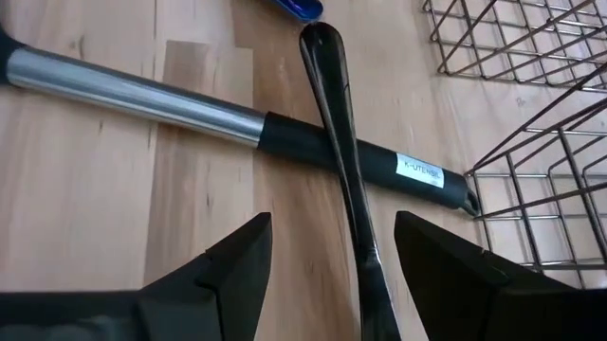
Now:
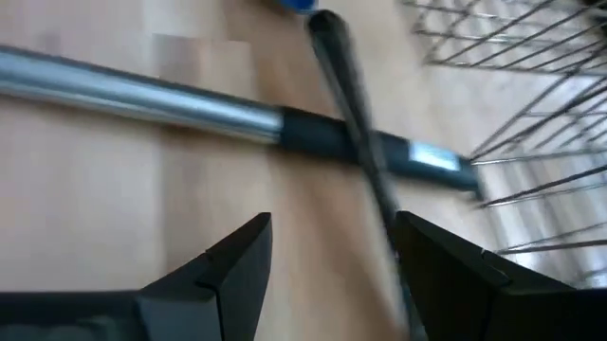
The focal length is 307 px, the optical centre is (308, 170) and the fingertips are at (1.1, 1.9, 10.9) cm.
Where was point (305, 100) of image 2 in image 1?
[298, 108]
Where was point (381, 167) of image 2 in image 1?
[360, 178]
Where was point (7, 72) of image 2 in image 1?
[36, 71]
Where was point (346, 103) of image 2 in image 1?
[329, 113]
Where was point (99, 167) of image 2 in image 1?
[101, 160]
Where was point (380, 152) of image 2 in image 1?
[358, 162]
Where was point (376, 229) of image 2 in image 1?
[349, 238]
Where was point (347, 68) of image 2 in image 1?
[338, 79]
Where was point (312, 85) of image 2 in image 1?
[306, 93]
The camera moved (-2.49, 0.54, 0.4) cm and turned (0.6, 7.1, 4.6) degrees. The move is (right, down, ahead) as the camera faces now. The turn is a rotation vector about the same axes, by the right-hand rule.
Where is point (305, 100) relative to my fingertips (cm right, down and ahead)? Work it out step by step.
In image 1: (298, 108)
Lens distortion: small
Corrected for the turn = (298, 108) rotated by (-0.6, -7.1, -4.6) degrees = (255, 113)
Disparity in x = 255 - 305 = -50 px
Pixels from centre = 255 - 308 = -53 px
Depth = (focal length * move right - pixels from centre * move ahead) / disparity = (307 * (-2.49) - (-53) * 0.4) / (-50) = (-764.43 - (-21.2)) / (-50) = -743.23 / (-50) = 14.9 cm
Right of the camera = (x - centre x) * depth / focal length = (305 - 308) * 14.9 / 307 = -0.1 cm
Down from the camera = (y - centre y) * depth / focal length = (100 - 170) * 14.9 / 307 = -3.4 cm
From the fingertips = (right, down, depth) - fingertips = (-0.1, -3.4, 14.9) - (1.1, 1.9, 10.9) = (-1.2, -5.3, 4.0) cm
Would closing now pinch that exact spot? no
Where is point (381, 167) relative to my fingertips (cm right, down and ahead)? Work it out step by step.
In image 1: (360, 178)
Lens distortion: small
Corrected for the turn = (360, 178) rotated by (-0.6, -7.1, -4.6) degrees = (322, 178)
Disparity in x = 322 - 381 = -59 px
Pixels from centre = 322 - 308 = 14 px
Depth = (focal length * move right - pixels from centre * move ahead) / disparity = (307 * (-2.49) - 14 * 0.4) / (-59) = (-764.43 - 5.6) / (-59) = -770.03 / (-59) = 13.1 cm
Right of the camera = (x - centre x) * depth / focal length = (381 - 308) * 13.1 / 307 = 3.1 cm
Down from the camera = (y - centre y) * depth / focal length = (167 - 170) * 13.1 / 307 = -0.1 cm
From the fingertips = (right, down, depth) - fingertips = (3.1, -0.1, 13.1) - (1.1, 1.9, 10.9) = (2.0, -2.0, 2.2) cm
Would closing now pinch that exact spot? no
